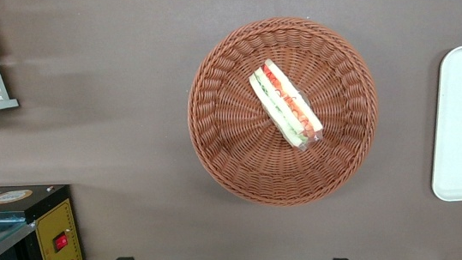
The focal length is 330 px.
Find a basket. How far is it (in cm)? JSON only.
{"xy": [233, 143], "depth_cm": 56.8}
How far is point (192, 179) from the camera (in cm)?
60.0
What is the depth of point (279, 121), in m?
0.461
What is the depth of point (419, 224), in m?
0.612
